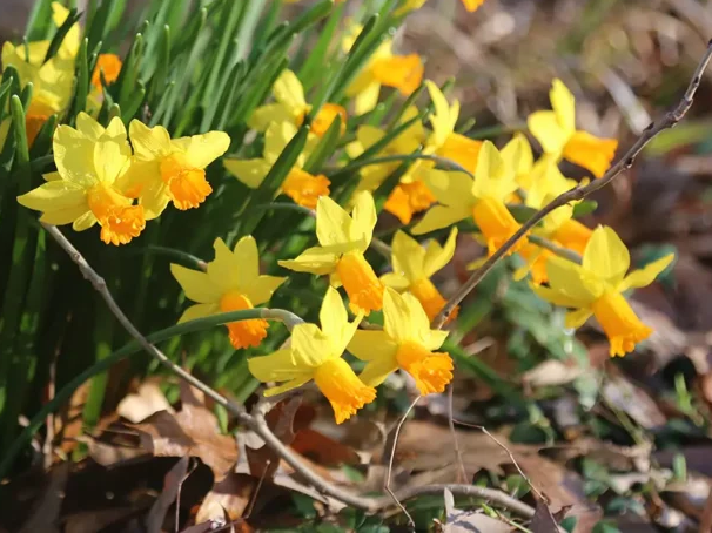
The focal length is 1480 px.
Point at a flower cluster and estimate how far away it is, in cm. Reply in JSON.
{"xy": [122, 175], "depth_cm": 68.4}
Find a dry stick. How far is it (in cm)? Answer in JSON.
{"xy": [263, 410], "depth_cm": 74.0}
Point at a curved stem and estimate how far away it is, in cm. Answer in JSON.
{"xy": [113, 361], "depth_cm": 72.8}
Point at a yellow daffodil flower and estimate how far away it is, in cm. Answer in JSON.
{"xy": [39, 78], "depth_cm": 75.1}
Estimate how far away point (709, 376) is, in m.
0.98
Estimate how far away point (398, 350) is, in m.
0.70
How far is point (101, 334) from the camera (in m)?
0.77
